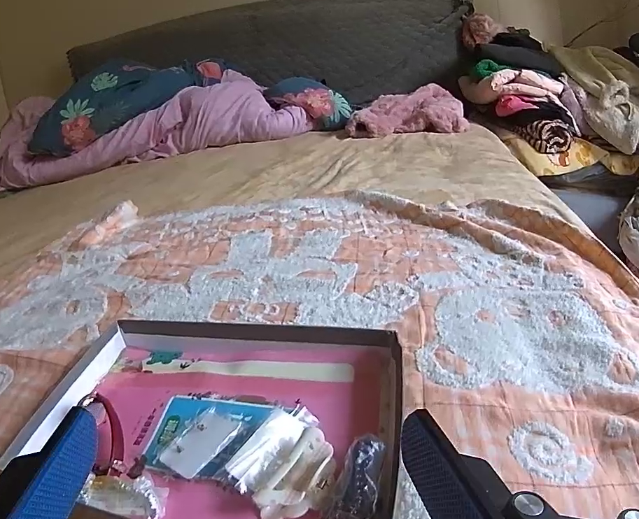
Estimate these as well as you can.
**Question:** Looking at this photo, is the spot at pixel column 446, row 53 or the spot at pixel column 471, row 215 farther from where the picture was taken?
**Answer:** The spot at pixel column 446, row 53

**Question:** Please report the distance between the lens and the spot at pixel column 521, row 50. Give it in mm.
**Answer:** Approximately 1521 millimeters

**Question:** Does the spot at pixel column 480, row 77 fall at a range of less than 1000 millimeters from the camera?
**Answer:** No

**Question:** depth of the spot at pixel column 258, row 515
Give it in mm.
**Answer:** Approximately 260 millimeters

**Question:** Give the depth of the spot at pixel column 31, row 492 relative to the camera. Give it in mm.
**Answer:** Approximately 65 millimeters

